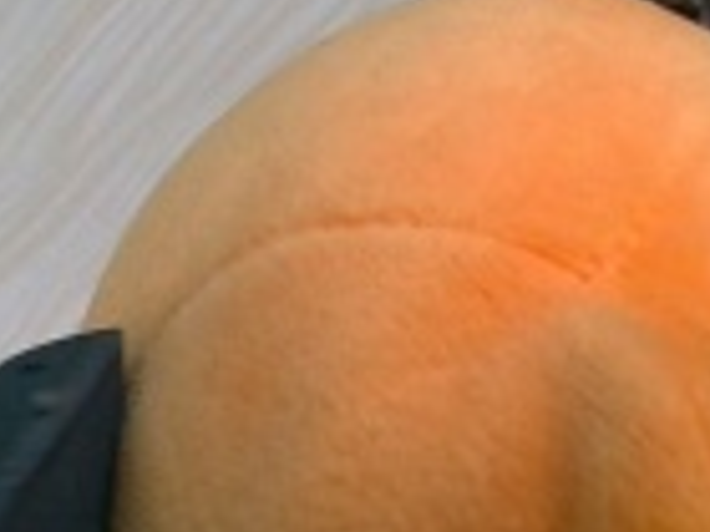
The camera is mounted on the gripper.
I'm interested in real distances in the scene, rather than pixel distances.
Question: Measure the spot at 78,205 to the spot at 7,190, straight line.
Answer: 19 mm

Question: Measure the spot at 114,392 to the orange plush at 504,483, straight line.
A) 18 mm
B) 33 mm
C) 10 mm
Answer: B) 33 mm

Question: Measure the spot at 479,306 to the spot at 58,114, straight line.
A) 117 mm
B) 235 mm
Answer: B) 235 mm

